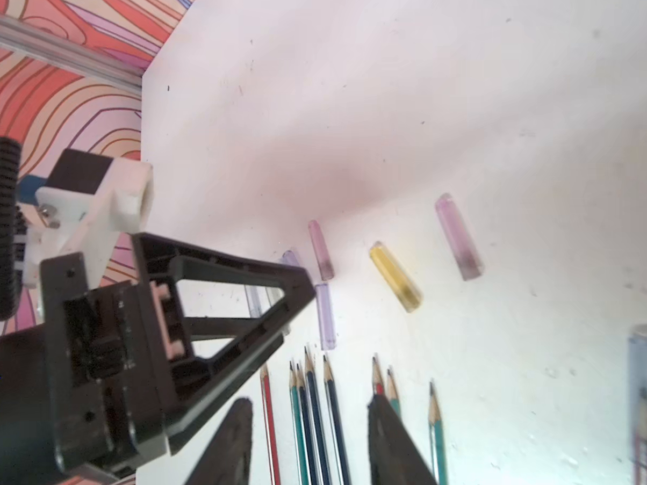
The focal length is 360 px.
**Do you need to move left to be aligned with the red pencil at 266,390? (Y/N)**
Y

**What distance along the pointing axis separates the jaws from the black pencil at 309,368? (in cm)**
The forward offset of the black pencil at 309,368 from the gripper's fingertips along the approach axis is 14.9 cm.

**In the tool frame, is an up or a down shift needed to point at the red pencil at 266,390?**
In the end effector's frame, pointing straight at the red pencil at 266,390 requires the gripper to move down.

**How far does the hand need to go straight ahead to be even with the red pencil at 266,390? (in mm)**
The red pencil at 266,390 lies ahead of the gripper tips, along the gripper axis, by 162 mm.

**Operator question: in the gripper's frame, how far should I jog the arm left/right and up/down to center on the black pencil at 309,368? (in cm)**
To line the gripper up with the black pencil at 309,368 in its own frame, it should move 0.4 cm to the left and 15.2 cm down.

